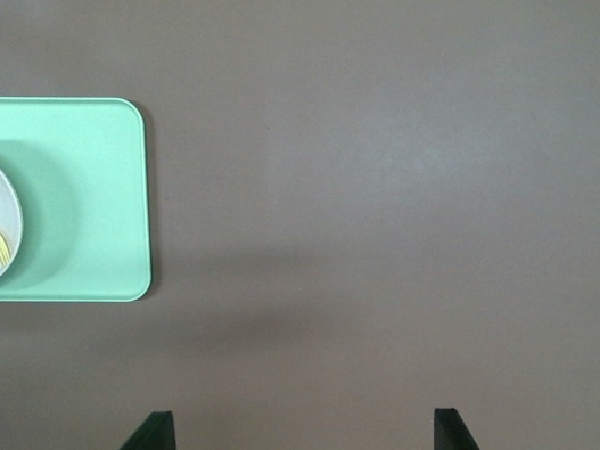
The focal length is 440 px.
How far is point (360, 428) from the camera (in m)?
0.622
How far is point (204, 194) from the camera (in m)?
0.581
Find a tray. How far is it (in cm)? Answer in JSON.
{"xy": [72, 157], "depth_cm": 57.3}
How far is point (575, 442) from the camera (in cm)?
62.4
